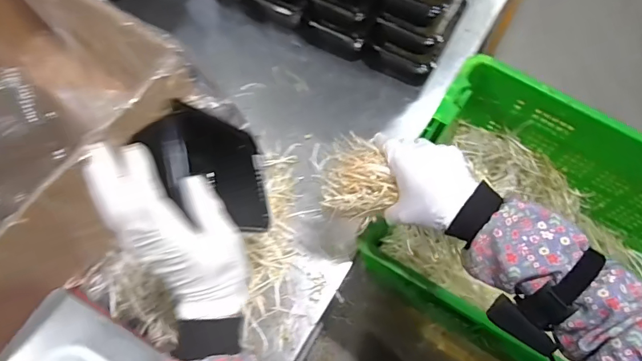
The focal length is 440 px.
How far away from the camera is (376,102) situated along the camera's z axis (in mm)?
786

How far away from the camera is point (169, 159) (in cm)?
37.9

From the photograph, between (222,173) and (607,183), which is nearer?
(222,173)

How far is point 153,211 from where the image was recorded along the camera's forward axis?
360mm

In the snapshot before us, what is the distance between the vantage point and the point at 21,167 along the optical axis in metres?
0.59

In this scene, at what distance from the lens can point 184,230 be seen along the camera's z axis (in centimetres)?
36.9

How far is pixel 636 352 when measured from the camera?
12.73 inches

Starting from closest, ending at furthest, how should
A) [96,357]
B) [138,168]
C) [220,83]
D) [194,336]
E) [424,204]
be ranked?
[138,168] → [194,336] → [424,204] → [96,357] → [220,83]

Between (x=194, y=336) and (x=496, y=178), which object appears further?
(x=496, y=178)

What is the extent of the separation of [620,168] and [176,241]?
2.450ft

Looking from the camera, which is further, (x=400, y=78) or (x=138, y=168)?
(x=400, y=78)

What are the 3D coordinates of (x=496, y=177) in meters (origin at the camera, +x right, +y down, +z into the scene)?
(0.331, -0.005, 0.797)

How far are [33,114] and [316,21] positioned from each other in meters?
0.45

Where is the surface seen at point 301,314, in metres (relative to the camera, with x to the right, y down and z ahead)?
(-0.027, 0.201, 0.645)

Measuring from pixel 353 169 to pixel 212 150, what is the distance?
193mm

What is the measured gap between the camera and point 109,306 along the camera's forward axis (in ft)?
2.22

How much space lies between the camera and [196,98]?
655mm

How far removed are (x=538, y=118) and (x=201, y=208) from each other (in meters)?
0.61

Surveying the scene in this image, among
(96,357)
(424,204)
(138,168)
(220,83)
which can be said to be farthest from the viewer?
(220,83)

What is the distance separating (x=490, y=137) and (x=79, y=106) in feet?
2.38

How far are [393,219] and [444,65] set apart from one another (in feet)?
1.44

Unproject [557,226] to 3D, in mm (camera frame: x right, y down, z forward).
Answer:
(224, 44, 391)

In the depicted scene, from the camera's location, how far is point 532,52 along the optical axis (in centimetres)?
202.3
